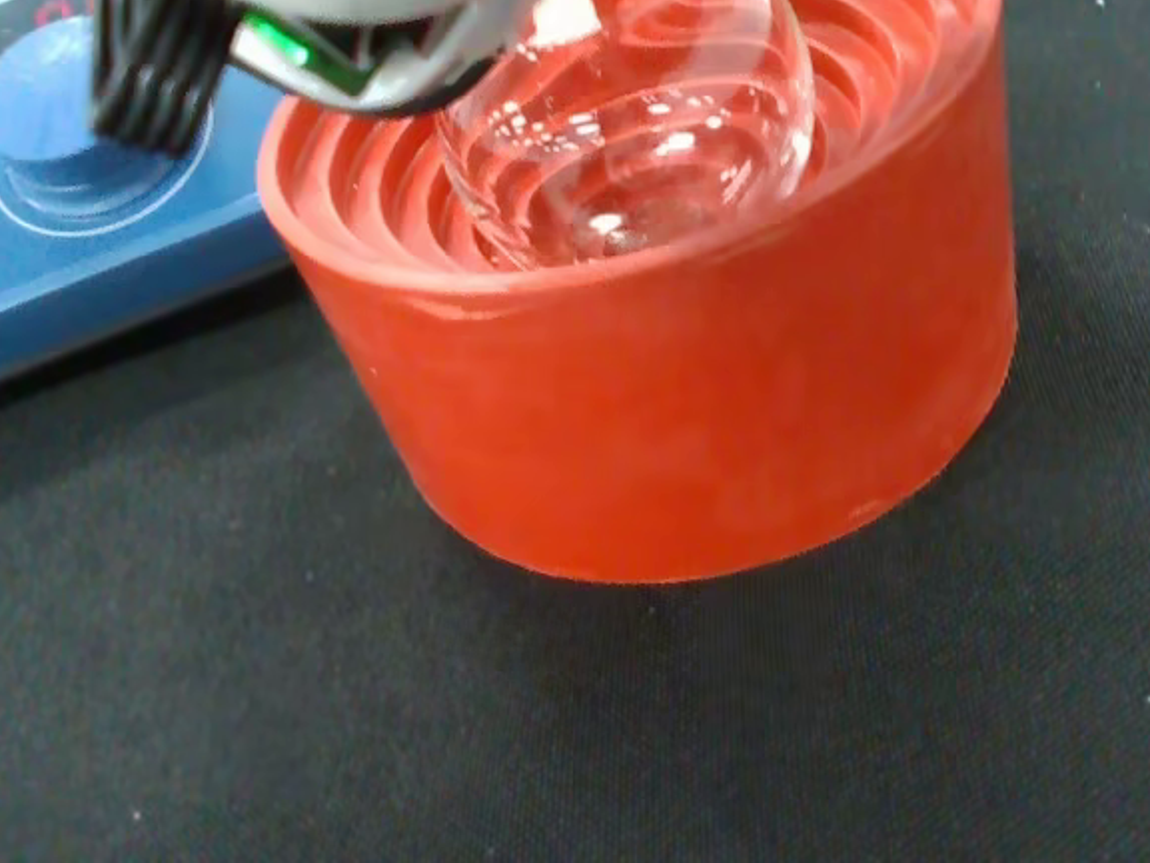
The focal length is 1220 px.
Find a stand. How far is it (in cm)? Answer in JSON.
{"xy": [693, 386], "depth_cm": 13.1}
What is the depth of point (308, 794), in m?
0.147
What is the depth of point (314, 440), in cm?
19.4
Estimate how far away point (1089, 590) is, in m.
0.139
